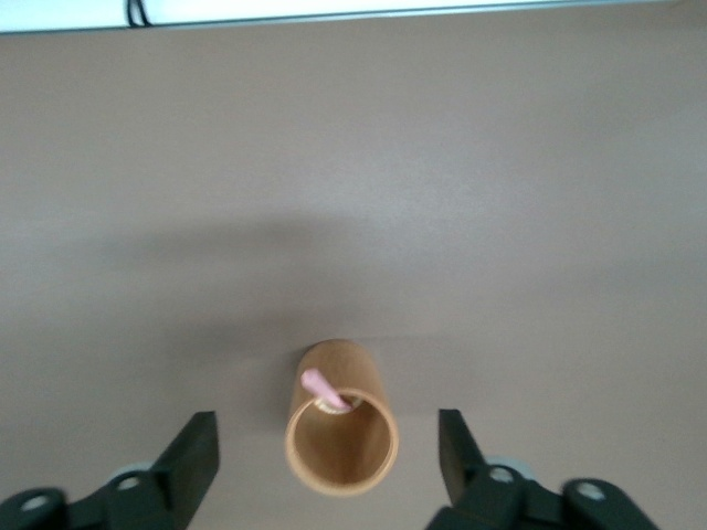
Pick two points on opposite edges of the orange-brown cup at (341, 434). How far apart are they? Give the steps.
Real size ~ 13.8 cm
Edges: (341, 340), (341, 495)
Size in pixels = 495 - 340 = 155 px
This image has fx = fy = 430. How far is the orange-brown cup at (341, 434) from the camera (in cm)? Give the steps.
Distance = focal length * real size / size in pixels = 430 * 13.8 / 155 = 38.3 cm
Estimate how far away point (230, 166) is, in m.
0.403
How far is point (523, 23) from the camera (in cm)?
40.6
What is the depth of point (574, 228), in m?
0.431
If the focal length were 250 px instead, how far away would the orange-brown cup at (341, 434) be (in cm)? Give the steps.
Distance = focal length * real size / size in pixels = 250 * 13.8 / 155 = 22.3 cm
